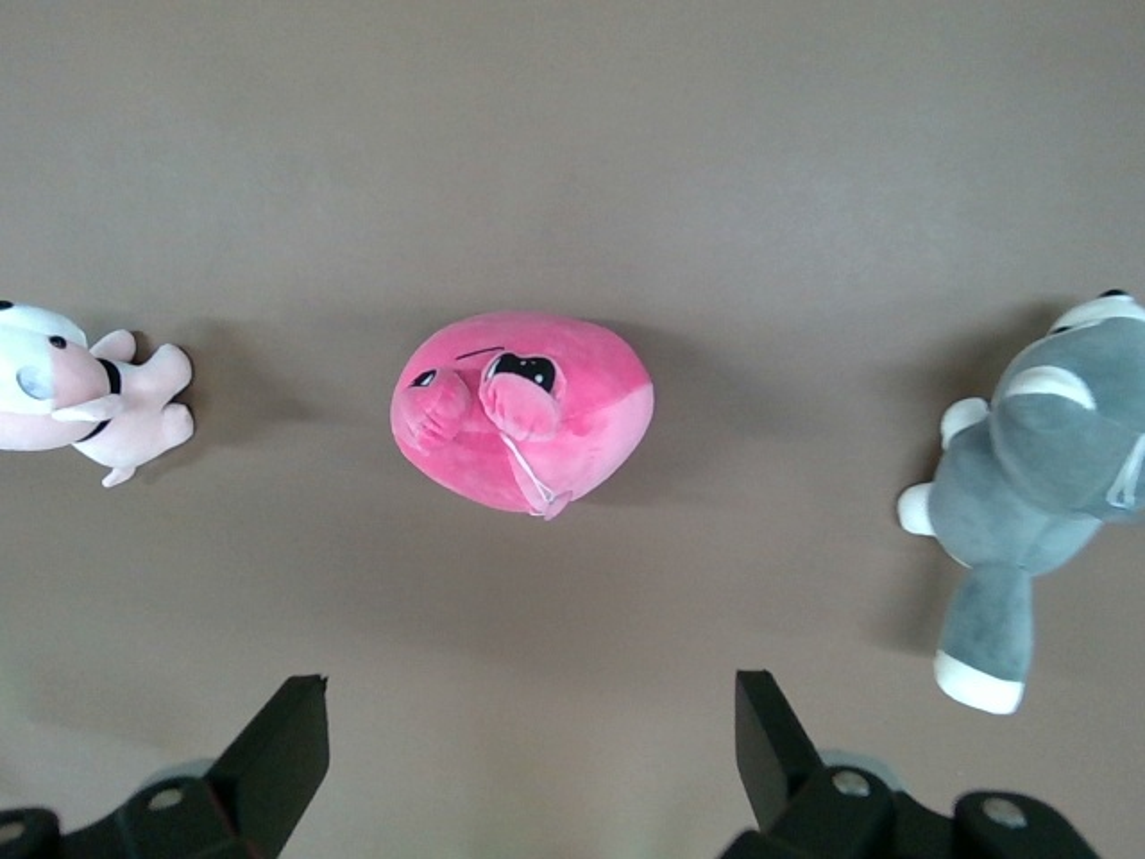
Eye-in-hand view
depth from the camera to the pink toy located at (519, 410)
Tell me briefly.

About 39.2 cm.

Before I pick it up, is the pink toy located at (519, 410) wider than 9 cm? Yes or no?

yes

